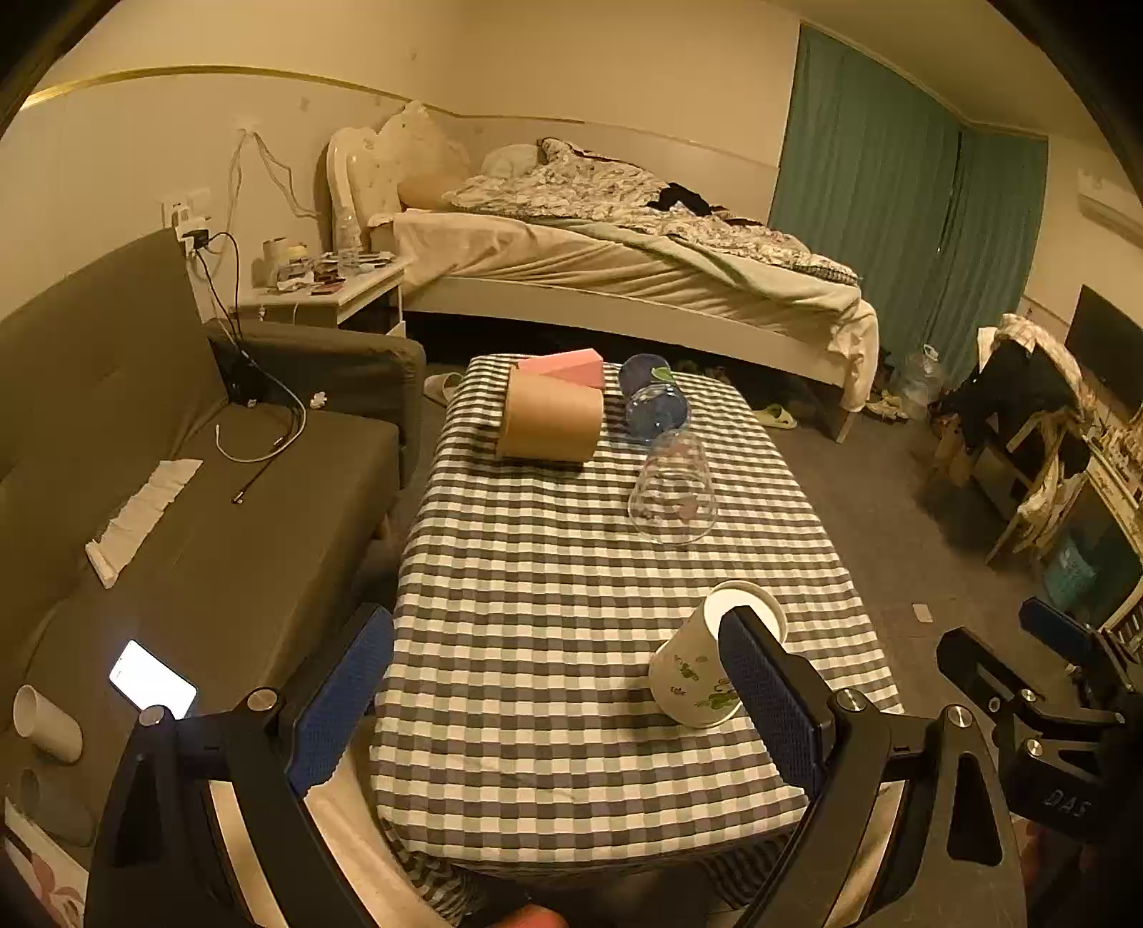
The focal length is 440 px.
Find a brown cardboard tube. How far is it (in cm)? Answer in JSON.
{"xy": [553, 420], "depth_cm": 38.3}
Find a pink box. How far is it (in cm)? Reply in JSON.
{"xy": [581, 365], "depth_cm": 48.2}
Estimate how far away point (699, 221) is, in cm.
148.9
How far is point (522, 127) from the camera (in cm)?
208.2
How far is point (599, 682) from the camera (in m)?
0.266
